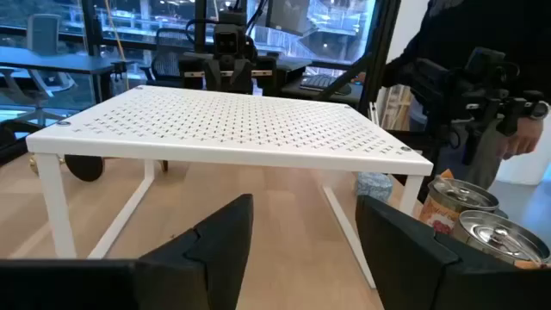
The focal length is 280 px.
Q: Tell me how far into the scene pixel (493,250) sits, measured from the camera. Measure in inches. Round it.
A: 10
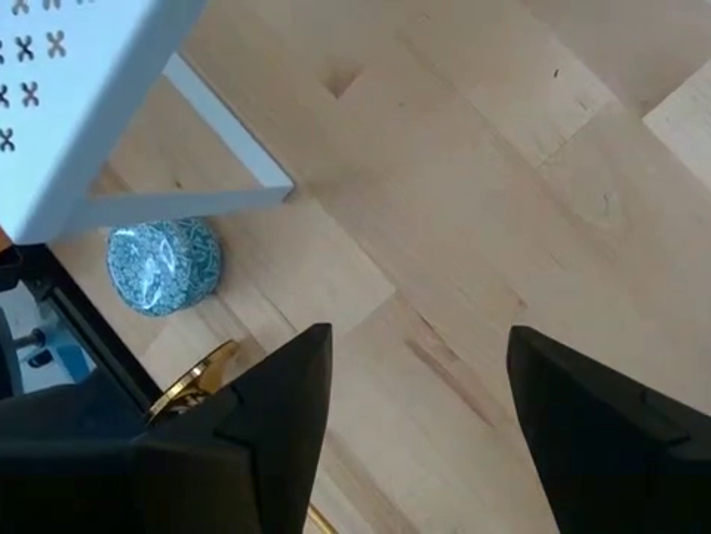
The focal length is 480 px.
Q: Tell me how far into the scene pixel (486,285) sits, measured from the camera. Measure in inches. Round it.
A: 10
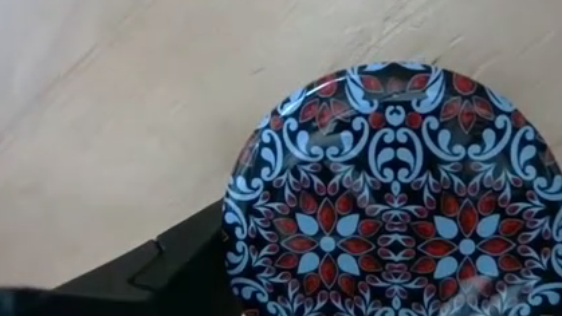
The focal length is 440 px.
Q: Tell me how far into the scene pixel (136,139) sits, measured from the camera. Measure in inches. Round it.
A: 5
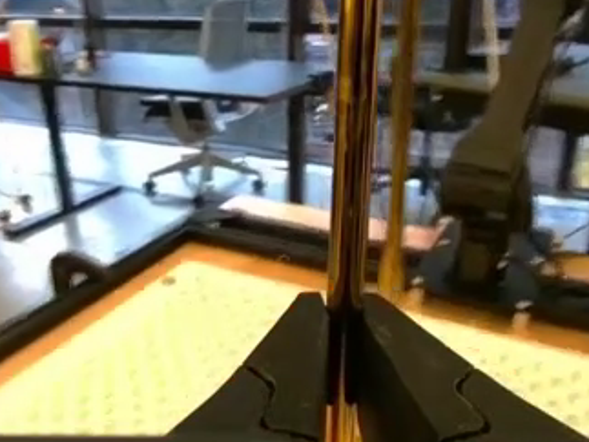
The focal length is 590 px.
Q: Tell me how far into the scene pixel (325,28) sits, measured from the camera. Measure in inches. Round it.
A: 132
